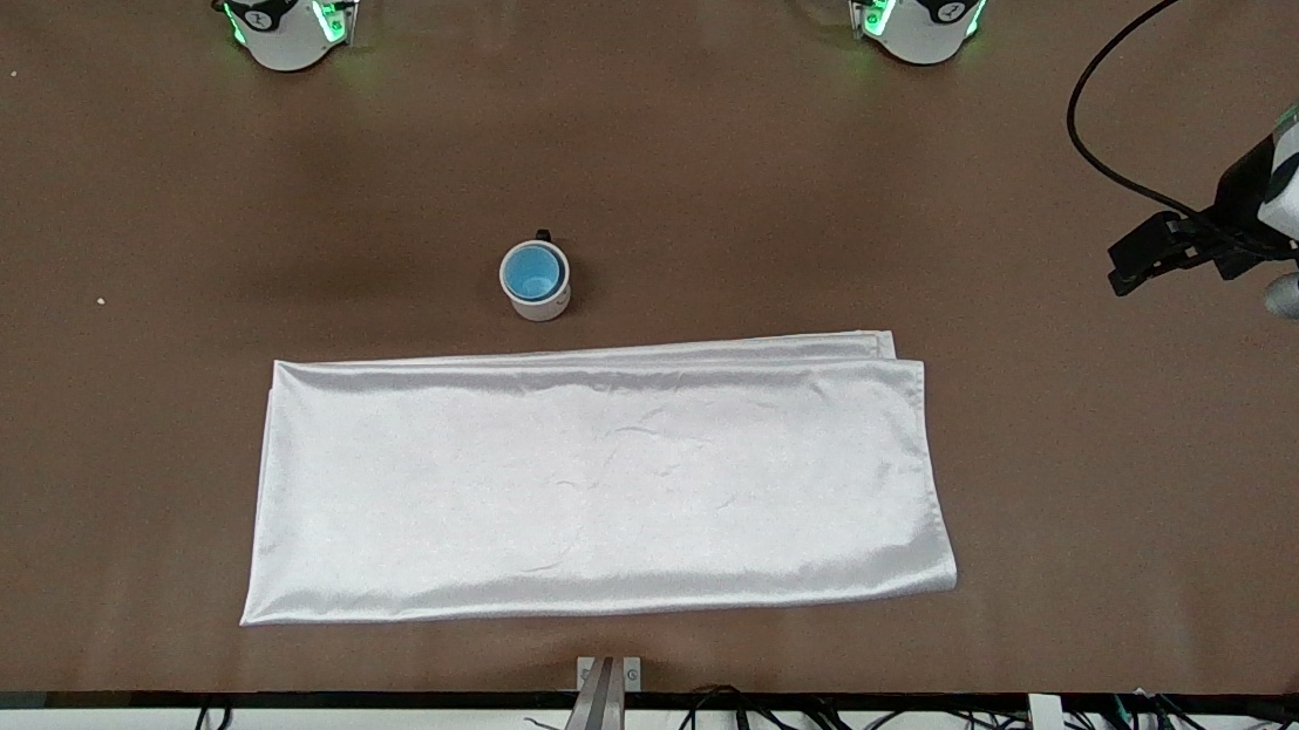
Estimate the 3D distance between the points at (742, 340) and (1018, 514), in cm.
42.1
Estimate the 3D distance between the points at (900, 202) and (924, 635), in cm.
61.2
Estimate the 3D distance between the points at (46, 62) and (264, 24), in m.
0.445
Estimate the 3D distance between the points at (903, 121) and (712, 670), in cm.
86.0
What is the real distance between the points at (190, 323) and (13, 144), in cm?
45.8
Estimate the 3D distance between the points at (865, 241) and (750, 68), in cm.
34.5
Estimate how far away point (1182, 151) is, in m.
1.202
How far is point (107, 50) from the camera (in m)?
1.304
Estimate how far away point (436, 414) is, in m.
1.074
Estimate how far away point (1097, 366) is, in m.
1.081
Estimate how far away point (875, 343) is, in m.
1.081
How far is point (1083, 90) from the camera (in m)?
1.241
